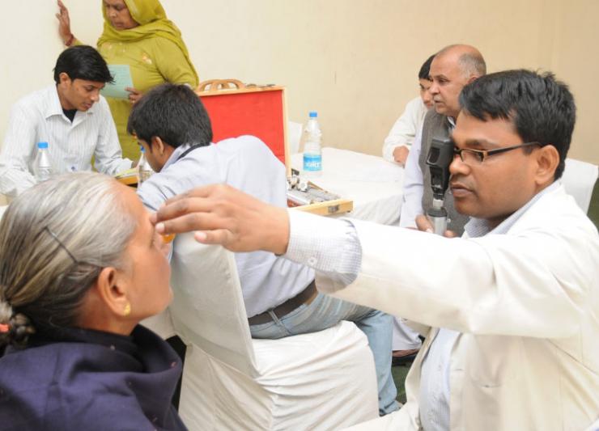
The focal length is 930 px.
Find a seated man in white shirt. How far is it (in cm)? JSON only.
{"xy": [264, 181], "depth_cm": 262.9}
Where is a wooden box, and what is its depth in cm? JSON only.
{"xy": [258, 123], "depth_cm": 345.3}
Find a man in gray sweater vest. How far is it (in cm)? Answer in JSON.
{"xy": [417, 168], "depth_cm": 322.0}
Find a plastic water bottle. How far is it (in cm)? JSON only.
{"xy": [312, 147], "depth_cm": 360.4}
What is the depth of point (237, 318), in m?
2.33
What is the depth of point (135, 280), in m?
1.92
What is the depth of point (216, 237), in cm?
179.1
